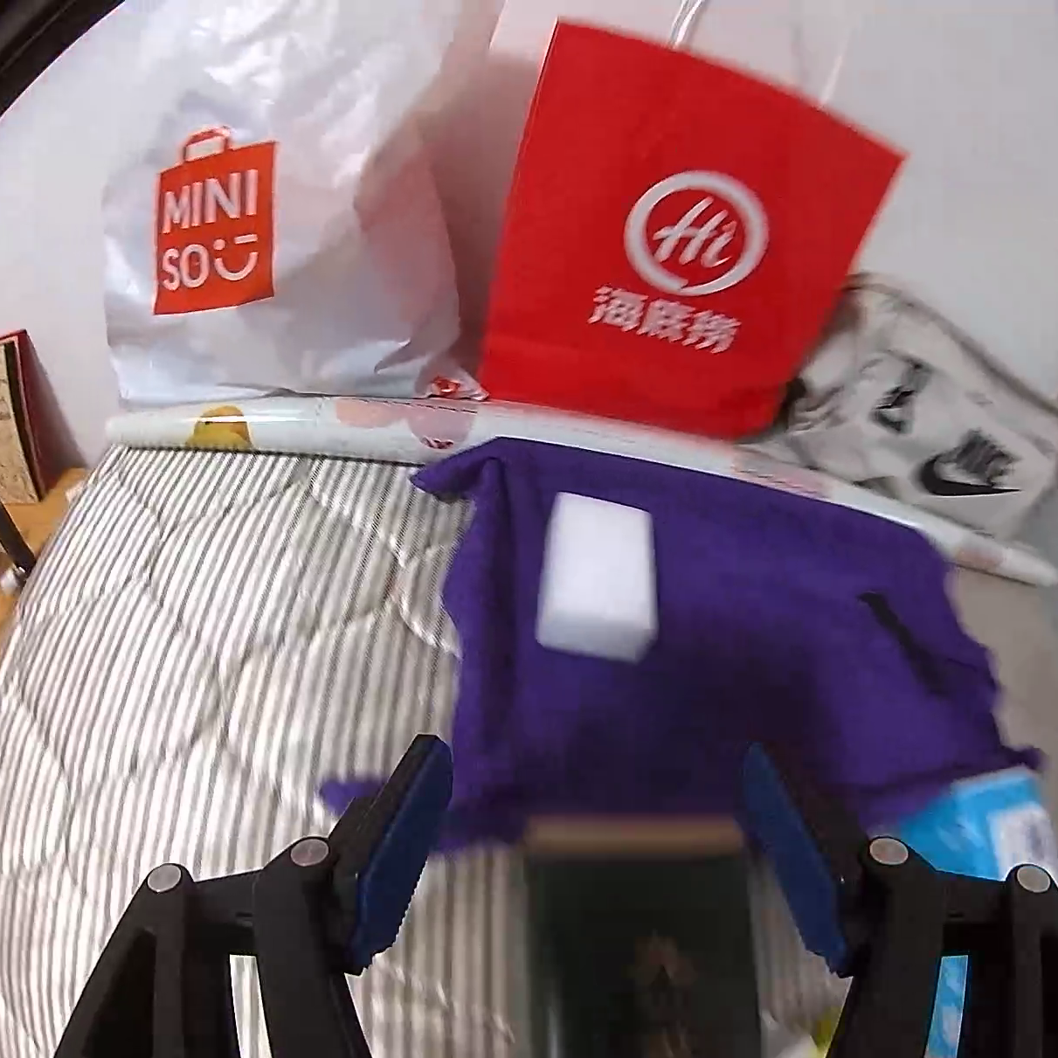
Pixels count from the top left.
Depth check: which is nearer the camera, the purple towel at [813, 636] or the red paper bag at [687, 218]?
the red paper bag
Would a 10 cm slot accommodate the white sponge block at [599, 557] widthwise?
yes
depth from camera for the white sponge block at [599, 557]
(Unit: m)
0.262 m
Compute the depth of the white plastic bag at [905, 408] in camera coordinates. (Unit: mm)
362 mm
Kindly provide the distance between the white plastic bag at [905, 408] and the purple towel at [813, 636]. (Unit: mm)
214 mm
